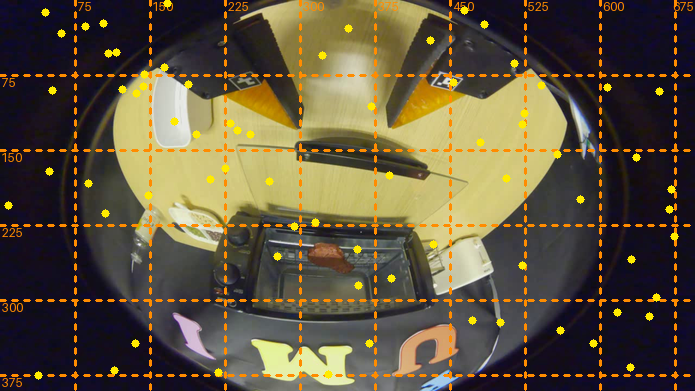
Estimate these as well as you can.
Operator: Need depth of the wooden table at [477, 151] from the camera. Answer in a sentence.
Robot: The distance from the camera to the wooden table at [477, 151] is 20 cm.
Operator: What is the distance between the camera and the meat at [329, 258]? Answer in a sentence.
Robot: The image puts the meat at [329, 258] at a depth of 29 cm.
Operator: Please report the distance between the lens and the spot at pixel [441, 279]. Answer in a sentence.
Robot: Along the camera's viewing axis, the spot at pixel [441, 279] is 45 cm out.
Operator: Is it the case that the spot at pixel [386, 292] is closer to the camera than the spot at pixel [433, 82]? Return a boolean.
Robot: False
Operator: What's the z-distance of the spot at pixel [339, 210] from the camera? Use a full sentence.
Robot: The distance from the camera to the spot at pixel [339, 210] comes out to 30 cm.
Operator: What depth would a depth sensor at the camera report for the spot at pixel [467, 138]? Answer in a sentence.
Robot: Seen from the camera, the spot at pixel [467, 138] lies at a depth of 18 cm.
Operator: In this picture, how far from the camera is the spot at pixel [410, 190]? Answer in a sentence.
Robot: Seen from the camera, the spot at pixel [410, 190] lies at a depth of 26 cm.
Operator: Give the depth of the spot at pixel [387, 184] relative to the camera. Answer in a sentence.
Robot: The camera sees the spot at pixel [387, 184] at a depth of 24 cm.
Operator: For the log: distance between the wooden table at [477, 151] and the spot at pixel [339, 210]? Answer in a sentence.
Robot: The spot at pixel [339, 210] lies at a distance from the wooden table at [477, 151] of about 25 cm.
